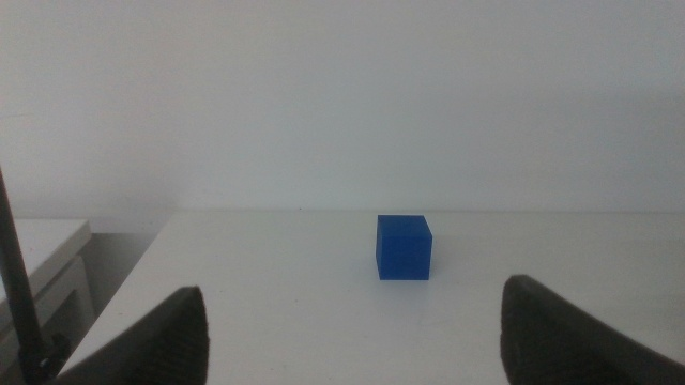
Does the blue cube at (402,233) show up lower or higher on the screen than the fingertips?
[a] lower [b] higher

b

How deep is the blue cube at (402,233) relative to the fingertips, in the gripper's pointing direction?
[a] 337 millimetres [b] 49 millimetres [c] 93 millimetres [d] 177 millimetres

a

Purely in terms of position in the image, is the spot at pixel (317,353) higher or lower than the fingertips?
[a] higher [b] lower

b

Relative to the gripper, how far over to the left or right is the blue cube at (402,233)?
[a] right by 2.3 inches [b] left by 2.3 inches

a

